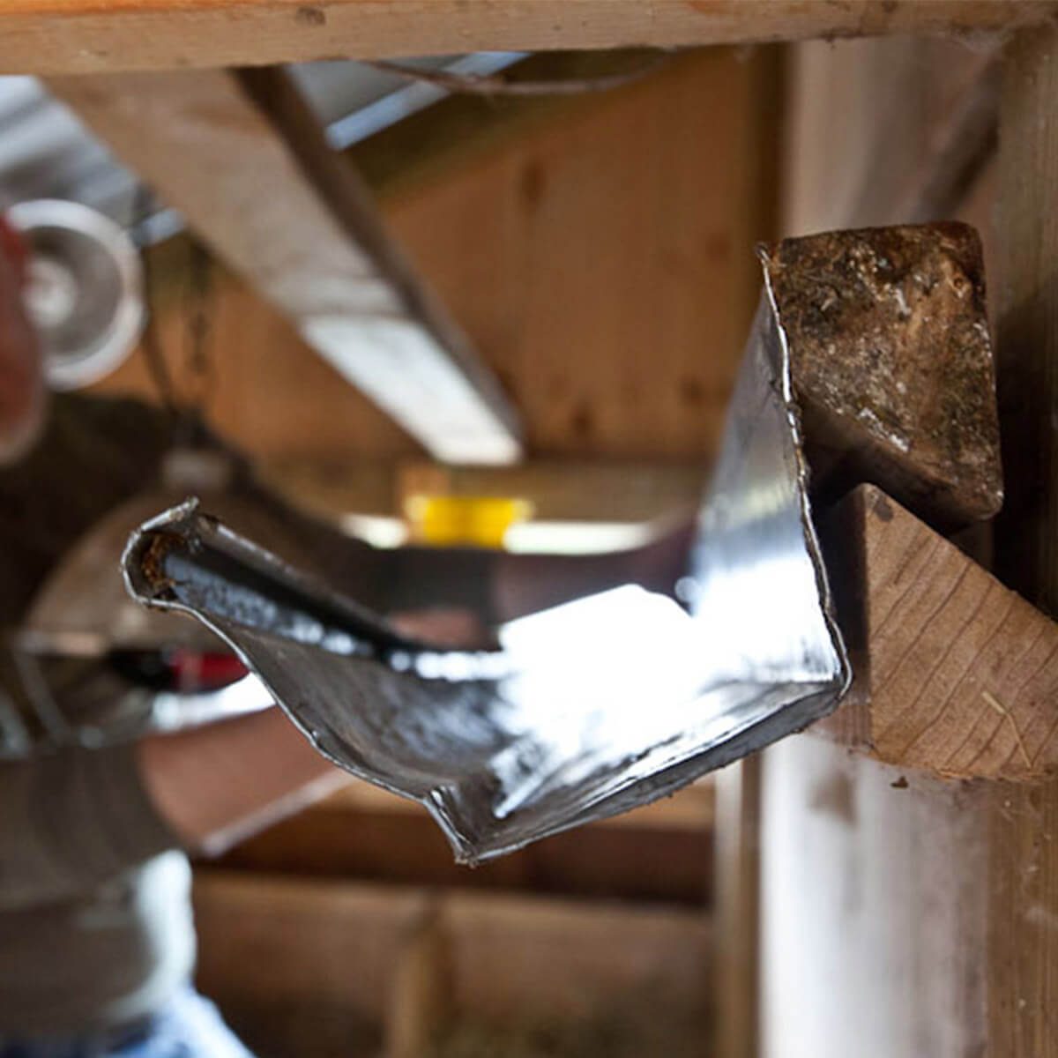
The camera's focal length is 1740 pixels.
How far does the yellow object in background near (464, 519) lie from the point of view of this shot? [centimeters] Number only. 147.7
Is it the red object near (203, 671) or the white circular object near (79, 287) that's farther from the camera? white circular object
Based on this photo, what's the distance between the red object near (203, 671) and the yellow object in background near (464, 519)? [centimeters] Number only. 48.1
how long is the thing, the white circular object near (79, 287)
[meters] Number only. 0.137
